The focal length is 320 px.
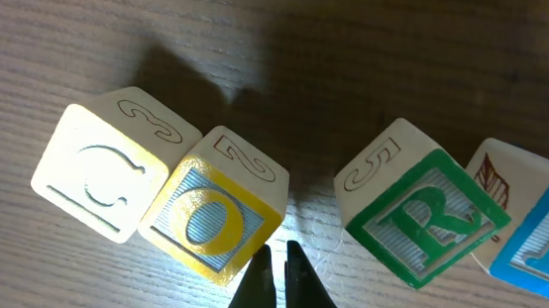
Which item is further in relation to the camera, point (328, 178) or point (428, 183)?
point (328, 178)

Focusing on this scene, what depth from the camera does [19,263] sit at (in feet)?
0.43

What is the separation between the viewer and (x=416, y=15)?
9.1 centimetres

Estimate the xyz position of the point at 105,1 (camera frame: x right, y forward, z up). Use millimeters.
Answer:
(-52, 96, 47)

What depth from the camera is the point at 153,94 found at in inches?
4.11

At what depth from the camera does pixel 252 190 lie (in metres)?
0.08

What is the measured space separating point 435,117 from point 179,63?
0.08 m

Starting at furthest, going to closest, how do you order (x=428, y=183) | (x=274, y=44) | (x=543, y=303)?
(x=543, y=303) > (x=274, y=44) > (x=428, y=183)

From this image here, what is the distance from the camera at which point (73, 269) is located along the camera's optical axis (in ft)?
0.43

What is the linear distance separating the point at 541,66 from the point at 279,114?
0.08 meters

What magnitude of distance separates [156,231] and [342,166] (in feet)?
0.20

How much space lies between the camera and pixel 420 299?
0.397ft

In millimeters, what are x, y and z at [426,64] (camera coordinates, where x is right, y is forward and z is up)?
(45, 95, 26)

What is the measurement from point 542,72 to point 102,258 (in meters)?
0.16

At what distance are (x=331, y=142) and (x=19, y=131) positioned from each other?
110 millimetres

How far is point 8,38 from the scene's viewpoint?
10.2cm

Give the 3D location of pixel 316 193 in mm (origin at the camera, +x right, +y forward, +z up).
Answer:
(14, 111, -14)

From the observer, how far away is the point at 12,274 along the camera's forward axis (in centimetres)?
13.4

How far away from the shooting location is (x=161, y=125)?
0.09 meters

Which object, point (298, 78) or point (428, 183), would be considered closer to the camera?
point (428, 183)

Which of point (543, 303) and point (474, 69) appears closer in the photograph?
point (474, 69)

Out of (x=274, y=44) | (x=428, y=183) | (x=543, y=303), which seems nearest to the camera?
(x=428, y=183)

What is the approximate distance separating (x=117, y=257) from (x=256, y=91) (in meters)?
0.09
